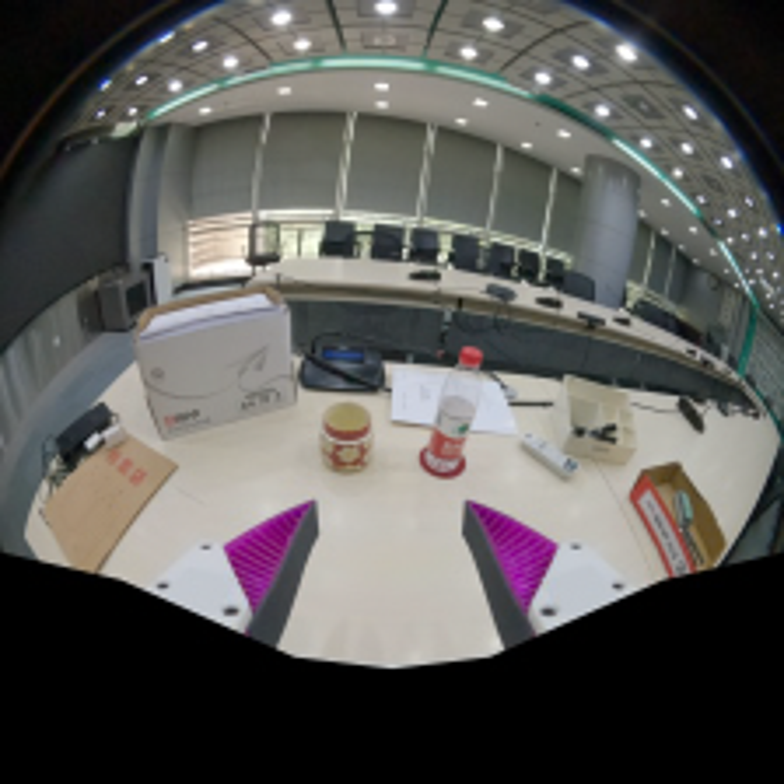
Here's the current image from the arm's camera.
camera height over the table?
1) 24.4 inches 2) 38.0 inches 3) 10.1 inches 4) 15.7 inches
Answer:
4
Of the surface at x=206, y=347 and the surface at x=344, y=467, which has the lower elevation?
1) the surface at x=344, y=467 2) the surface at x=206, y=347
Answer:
1
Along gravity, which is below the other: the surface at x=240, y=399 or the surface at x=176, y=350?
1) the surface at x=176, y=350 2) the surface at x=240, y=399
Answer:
2
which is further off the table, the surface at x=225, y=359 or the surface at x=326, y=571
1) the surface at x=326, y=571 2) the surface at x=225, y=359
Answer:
2
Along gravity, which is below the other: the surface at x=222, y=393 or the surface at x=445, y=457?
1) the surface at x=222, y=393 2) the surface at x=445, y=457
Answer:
2
